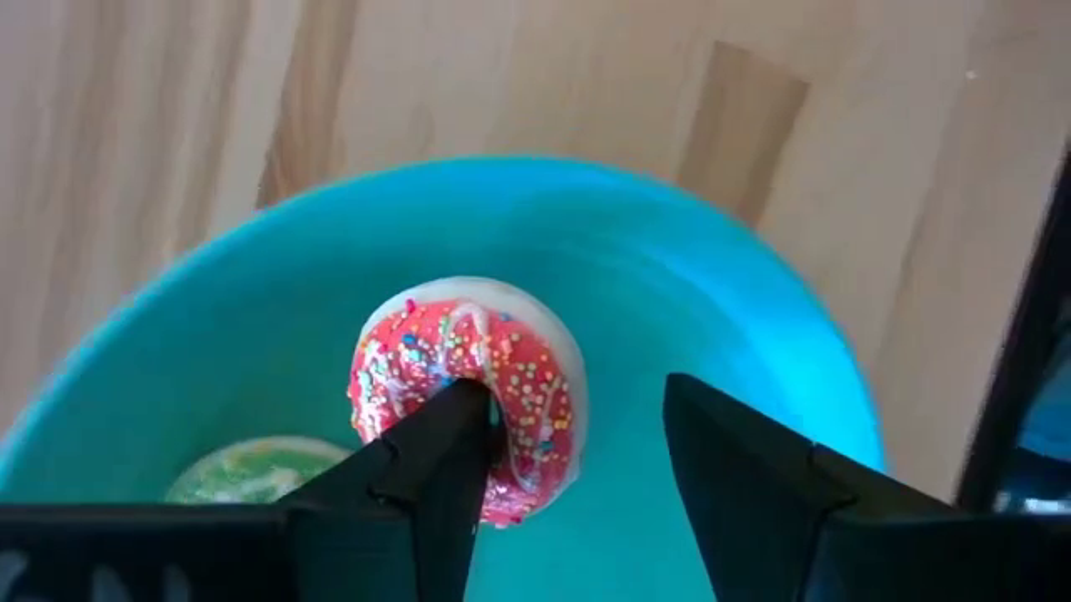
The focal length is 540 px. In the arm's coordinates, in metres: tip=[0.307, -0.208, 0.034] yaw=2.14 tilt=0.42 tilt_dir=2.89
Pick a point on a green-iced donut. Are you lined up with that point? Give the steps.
Green-iced donut: at (256, 469)
Where the gripper would land: (589, 400)
Offset right in the picture: about -0.063 m
Offset up in the picture: about -0.012 m
Picture right, in the arm's axes = (cos(yaw), sin(yaw)) = (cos(2.14), sin(2.14)) = (-0.539, 0.842)
Picture up, in the arm's axes = (-sin(yaw), cos(yaw)) = (-0.842, -0.539)
Move = offset right * picture right + offset up * picture up = -0.063 * (-0.539, 0.842) + (-0.012) * (-0.842, -0.539) = (0.044, -0.047) m
Goal = tip + move = (0.307, -0.208) + (0.044, -0.047) = (0.351, -0.255) m
Length of the move = sqrt(0.044^2 + (-0.047)^2) = 0.064 m
Lined up (within 0.02 m)? 0.064 >= 0.02, so no
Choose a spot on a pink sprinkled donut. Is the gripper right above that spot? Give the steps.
Pink sprinkled donut: at (532, 388)
Where the gripper would land: (589, 400)
Offset right in the picture: about -0.014 m
Offset up in the picture: about 0.006 m
Picture right, in the arm's axes = (cos(yaw), sin(yaw)) = (cos(2.14), sin(2.14)) = (-0.539, 0.842)
Picture up, in the arm's axes = (-sin(yaw), cos(yaw)) = (-0.842, -0.539)
Move = offset right * picture right + offset up * picture up = -0.014 * (-0.539, 0.842) + 0.006 * (-0.842, -0.539) = (0.002, -0.015) m
Goal = tip + move = (0.307, -0.208) + (0.002, -0.015) = (0.309, -0.223) m
Length of the move = sqrt(0.002^2 + (-0.015)^2) = 0.015 m
Lined up (within 0.02 m)? 0.015 < 0.02, so yes
